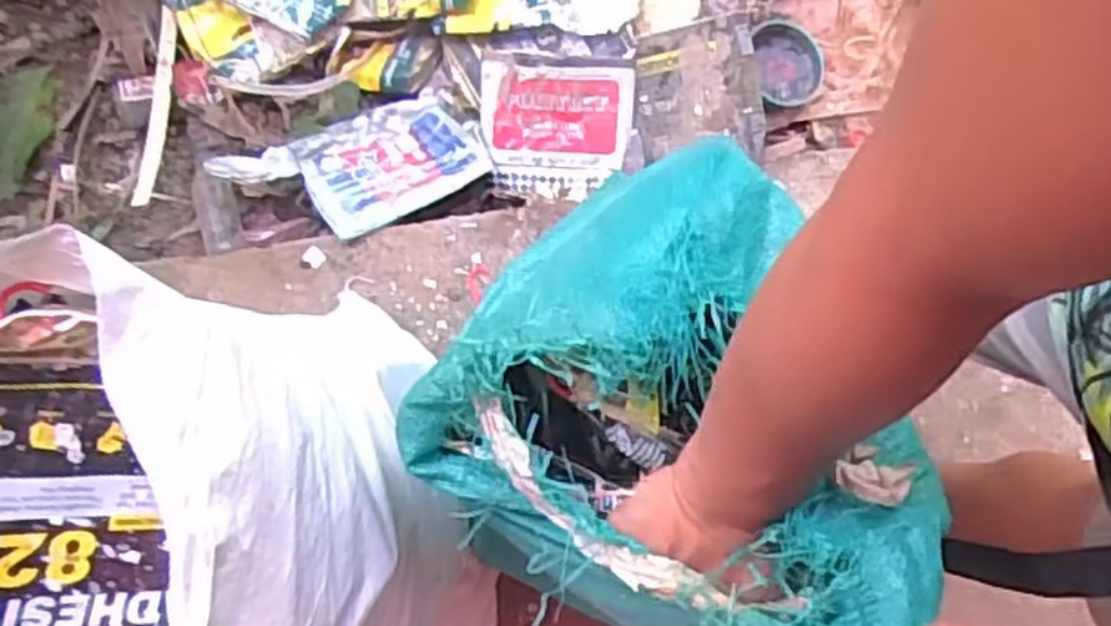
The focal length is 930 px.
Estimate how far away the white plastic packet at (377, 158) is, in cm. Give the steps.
Endpoints: (312, 203), (474, 135)
True size ≈ 25.1 cm
Size in pixels = sqrt((474 - 312)^2 + (203 - 135)^2) = 176 px
Depth = focal length * true size / size in pixels = 930 * 25.1 / 176 = 132.6 cm
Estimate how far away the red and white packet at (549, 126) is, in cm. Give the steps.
Endpoints: (480, 125), (632, 125)
True size ≈ 22.1 cm
Size in pixels = 632 - 480 = 152 px
Depth = focal length * true size / size in pixels = 930 * 22.1 / 152 = 135.2 cm
